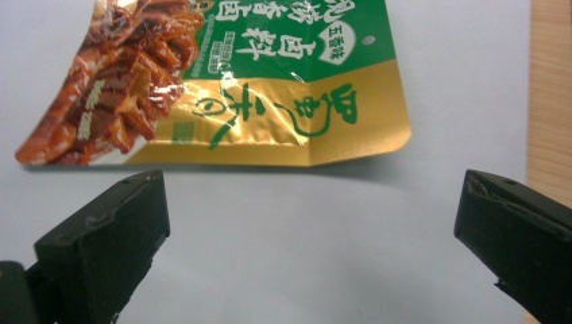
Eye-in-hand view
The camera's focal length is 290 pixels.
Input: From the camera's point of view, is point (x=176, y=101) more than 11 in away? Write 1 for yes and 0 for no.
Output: 0
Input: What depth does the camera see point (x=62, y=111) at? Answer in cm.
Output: approx. 19.9 cm
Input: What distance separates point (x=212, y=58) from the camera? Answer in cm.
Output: approx. 19.9 cm
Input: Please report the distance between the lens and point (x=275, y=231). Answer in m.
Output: approx. 0.156 m
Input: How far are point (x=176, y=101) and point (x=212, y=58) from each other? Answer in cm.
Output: approx. 4.0 cm
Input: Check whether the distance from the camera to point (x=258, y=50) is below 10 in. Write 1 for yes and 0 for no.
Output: 1
